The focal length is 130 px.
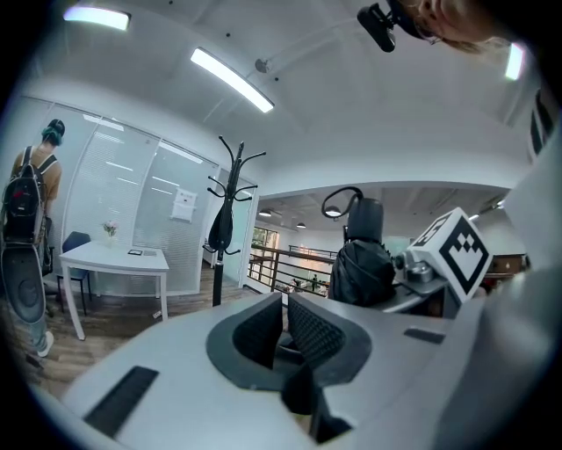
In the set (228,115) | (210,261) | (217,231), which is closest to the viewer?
(217,231)

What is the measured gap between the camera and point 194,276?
1970 millimetres

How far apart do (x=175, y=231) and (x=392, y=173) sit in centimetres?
328.8

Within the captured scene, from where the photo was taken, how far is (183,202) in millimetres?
1821

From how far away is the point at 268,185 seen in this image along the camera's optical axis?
115.53 inches

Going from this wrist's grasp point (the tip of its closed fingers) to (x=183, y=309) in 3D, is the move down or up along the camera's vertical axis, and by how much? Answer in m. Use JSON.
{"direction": "down", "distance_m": 1.100}

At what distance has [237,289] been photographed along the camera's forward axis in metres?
2.54

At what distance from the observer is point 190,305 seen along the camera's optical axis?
5.050 feet

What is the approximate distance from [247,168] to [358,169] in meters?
2.18

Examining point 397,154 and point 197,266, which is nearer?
point 397,154

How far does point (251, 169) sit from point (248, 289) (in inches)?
104.90

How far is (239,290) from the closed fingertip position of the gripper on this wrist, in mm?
2865

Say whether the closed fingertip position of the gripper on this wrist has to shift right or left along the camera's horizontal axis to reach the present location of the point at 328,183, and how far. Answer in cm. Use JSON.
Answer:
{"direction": "right", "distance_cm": 75.6}

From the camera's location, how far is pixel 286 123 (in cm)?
221.3

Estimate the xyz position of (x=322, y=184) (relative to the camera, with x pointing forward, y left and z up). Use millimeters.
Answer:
(2095, -680, 690)

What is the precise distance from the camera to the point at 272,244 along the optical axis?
15.924 feet

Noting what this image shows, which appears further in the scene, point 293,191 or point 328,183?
point 293,191

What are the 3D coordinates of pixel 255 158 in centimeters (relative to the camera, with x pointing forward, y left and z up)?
(283.8, 61.8, 155.0)

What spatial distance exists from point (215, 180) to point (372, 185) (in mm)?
1970

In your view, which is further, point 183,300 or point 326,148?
point 326,148

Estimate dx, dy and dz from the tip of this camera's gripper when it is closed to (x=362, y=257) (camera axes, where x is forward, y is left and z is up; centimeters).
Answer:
(0.6, -7.1, 2.2)

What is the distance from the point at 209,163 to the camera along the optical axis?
2.09 meters

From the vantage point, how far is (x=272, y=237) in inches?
191.57

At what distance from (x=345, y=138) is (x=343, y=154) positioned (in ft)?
1.05

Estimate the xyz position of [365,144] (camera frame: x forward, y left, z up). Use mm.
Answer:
(1687, -1321, 1277)

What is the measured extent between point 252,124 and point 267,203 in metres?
2.97

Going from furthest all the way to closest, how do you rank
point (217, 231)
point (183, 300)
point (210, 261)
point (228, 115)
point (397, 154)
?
point (210, 261) → point (228, 115) → point (183, 300) → point (397, 154) → point (217, 231)
